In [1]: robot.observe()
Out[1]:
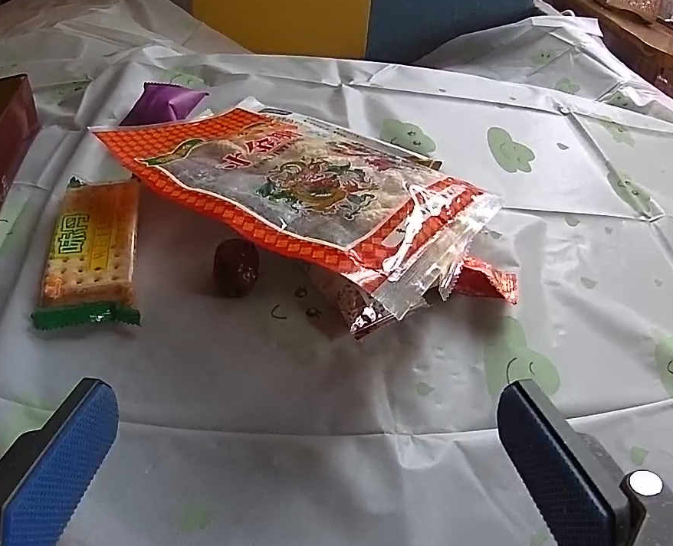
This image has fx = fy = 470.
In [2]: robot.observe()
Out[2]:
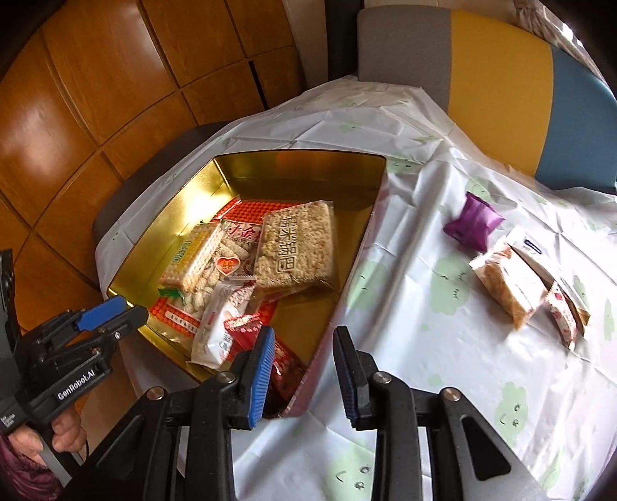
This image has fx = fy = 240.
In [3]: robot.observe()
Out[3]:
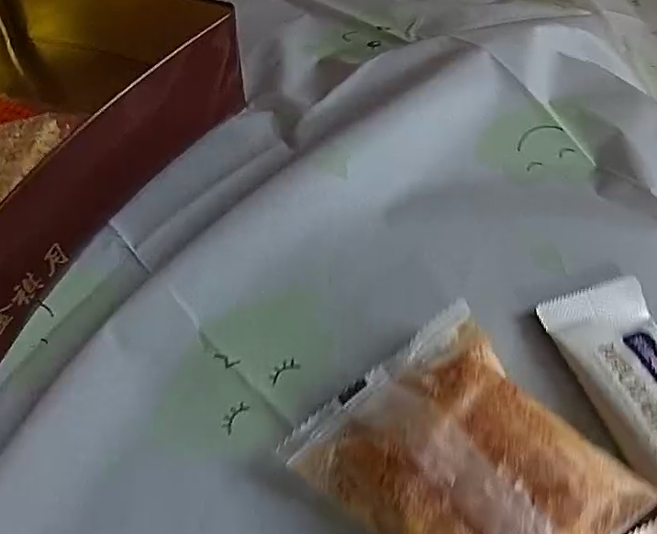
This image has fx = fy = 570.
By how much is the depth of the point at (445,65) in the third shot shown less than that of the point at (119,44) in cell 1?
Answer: 269 mm
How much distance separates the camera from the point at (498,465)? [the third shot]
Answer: around 138 mm
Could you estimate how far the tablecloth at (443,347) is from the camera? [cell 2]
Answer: around 165 mm
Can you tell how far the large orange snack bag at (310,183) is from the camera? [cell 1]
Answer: around 232 mm
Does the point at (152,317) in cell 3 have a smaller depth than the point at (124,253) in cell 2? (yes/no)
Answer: yes
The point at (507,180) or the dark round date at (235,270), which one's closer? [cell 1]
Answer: the dark round date at (235,270)
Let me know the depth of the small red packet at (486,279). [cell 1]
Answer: around 249 mm
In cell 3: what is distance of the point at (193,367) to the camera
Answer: around 183 mm
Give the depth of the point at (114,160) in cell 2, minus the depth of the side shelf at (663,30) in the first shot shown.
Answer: -325 mm
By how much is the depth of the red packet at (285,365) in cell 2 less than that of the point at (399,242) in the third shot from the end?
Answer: 32 mm
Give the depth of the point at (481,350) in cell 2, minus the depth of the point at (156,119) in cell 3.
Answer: -58 mm
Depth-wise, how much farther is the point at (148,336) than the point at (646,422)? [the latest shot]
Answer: around 33 mm
